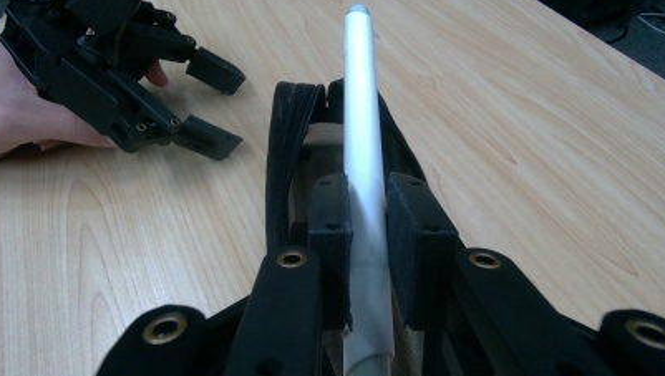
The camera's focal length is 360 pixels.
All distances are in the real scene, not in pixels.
Prompt: Say how far the point at 58,27 is from the point at 116,196.
Response: 0.105 m

Prompt: What is the true 3D distance from the point at 324,55 to the point at 116,325?
Response: 0.264 m

Prompt: In three-dimensional space, how far apart are the point at 635,226 and the point at 186,91?
Response: 0.345 m

Prompt: How much farther from the viewer is the point at 186,91 than the point at 116,196?
Response: 0.060 m

